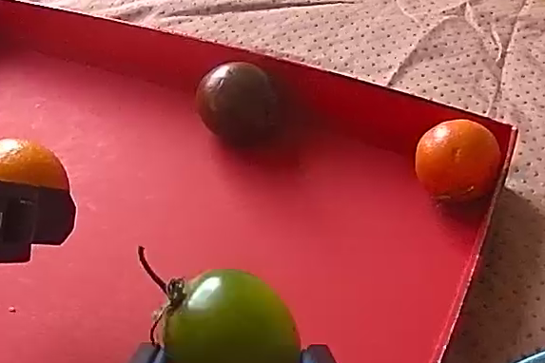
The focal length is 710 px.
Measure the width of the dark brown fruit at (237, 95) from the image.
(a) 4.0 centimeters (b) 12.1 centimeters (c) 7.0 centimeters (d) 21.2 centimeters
(a)
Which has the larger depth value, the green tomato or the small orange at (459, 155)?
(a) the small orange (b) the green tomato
(a)
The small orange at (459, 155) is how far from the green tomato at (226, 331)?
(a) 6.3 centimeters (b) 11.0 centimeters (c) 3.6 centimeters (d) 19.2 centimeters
(d)
